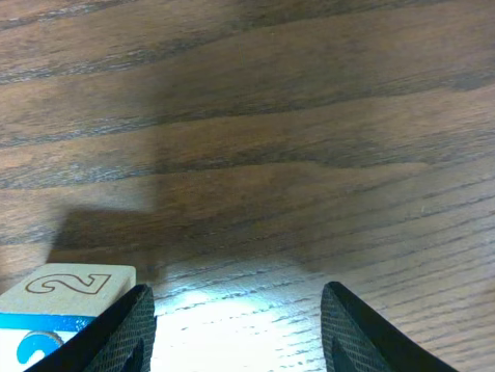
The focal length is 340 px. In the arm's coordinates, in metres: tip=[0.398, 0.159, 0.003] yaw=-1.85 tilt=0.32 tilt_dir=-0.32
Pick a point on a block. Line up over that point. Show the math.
Block: at (36, 316)
Going straight down, the gripper lands at: (232, 290)
Gap right in the image ≈ -0.046 m
Gap up in the image ≈ 0.007 m (measured parallel to the ground, though from here the point appears below the landing spot)
Image right, in the arm's axes = (cos(yaw), sin(yaw)) = (cos(-1.85), sin(-1.85)) = (-0.276, -0.961)
Image up, in the arm's axes = (-sin(yaw), cos(yaw)) = (0.961, -0.276)
Move = gap right × image right + gap up × image up = -0.046 × (-0.276, -0.961) + 0.007 × (0.961, -0.276) = (0.019, 0.042) m
Target = tip + move = (0.398, 0.159) + (0.019, 0.042) = (0.417, 0.201) m
Distance to move = √(0.019² + 0.042²) = 0.046 m
Lined up before moving (within 0.02 m)? 0.046 ≥ 0.02, so no
